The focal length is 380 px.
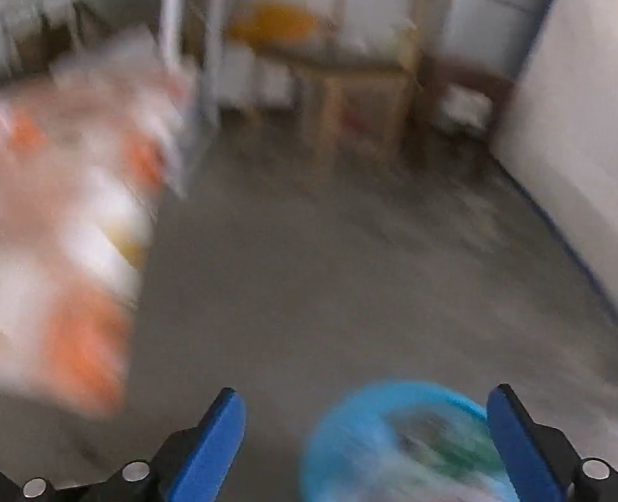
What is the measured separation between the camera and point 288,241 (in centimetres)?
98.0

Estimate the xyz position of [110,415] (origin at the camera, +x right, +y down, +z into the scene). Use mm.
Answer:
(-363, 272, 572)

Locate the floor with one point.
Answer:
[332, 273]

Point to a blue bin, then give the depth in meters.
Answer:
(407, 488), 0.335 meters

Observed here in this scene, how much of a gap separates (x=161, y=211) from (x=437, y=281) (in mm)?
777

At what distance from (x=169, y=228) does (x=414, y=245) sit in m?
0.665

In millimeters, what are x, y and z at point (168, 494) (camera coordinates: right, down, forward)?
(-31, 48, 64)

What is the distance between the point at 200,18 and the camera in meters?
1.526

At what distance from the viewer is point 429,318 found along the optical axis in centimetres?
81.4

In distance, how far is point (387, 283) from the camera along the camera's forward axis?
2.909ft

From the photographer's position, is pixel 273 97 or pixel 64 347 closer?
pixel 64 347

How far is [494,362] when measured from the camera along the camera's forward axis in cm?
72.4

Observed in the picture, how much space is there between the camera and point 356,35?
1.952 meters

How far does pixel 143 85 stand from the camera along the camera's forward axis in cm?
45.3

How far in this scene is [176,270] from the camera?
34.23 inches

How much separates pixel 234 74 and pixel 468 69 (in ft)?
3.426

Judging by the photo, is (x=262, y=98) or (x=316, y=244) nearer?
(x=316, y=244)

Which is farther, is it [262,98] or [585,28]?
[262,98]

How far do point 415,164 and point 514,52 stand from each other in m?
0.838
